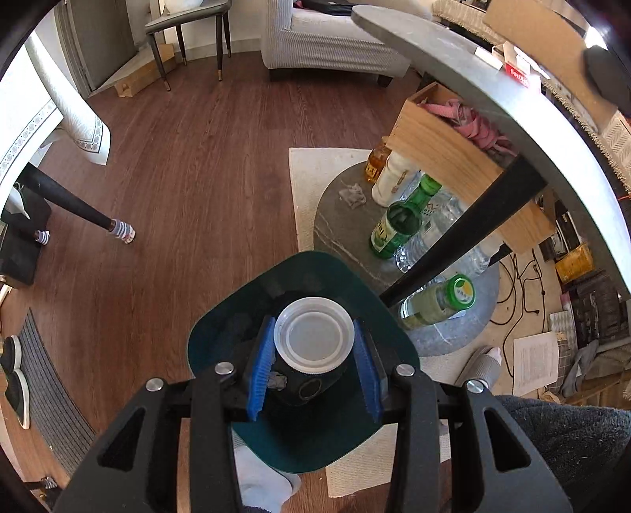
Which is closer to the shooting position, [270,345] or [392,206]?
[270,345]

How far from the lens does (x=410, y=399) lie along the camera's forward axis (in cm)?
6.2

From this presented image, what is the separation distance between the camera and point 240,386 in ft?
0.236

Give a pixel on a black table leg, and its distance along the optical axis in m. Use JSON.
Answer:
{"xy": [465, 225], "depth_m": 0.170}

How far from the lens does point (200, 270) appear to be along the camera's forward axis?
552 mm

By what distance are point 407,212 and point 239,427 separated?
376 mm

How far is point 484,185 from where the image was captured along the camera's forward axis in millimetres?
226

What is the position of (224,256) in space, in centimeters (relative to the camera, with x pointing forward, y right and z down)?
(57.0, -21.9, -1.2)

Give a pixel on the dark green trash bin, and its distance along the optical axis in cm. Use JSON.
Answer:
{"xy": [245, 312], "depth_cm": 32.3}

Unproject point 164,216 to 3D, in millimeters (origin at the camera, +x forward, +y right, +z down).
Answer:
(594, -428, -130)

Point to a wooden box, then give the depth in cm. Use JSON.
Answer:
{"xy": [446, 146], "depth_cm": 22.9}

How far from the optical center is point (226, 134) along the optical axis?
2.409ft

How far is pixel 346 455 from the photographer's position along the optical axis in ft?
1.371

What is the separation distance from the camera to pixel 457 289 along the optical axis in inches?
10.92

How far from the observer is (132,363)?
1.440 ft

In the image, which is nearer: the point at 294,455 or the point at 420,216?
the point at 294,455

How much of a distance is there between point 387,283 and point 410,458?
16.57 inches

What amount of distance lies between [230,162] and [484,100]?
73.8 cm

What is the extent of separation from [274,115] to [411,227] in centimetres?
73.0

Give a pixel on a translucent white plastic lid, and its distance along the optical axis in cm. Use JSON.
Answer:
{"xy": [314, 339], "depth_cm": 11.7}

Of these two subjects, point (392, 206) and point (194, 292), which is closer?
point (392, 206)
